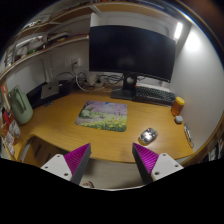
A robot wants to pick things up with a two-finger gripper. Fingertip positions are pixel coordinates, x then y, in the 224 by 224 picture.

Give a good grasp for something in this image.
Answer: [[143, 130], [154, 142]]

